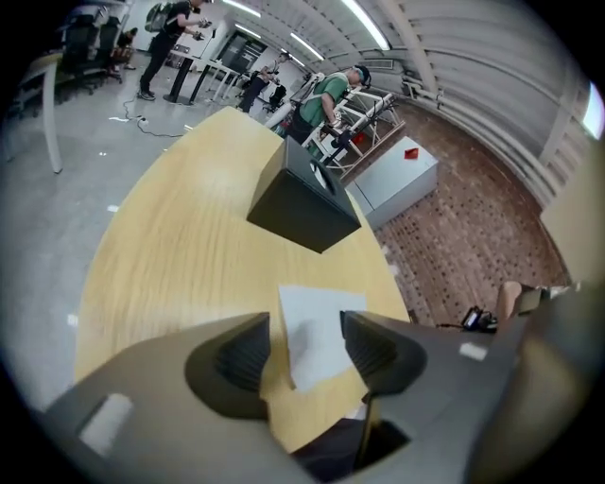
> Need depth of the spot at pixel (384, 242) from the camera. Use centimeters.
approximately 183.8 centimeters
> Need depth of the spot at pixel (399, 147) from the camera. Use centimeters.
approximately 126.8 centimeters
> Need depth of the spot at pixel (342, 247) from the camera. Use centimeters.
approximately 28.3 centimeters
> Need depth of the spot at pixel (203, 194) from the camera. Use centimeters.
approximately 12.5 centimeters
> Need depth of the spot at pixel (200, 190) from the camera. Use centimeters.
approximately 12.4 centimeters
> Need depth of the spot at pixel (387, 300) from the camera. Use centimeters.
approximately 31.4 centimeters
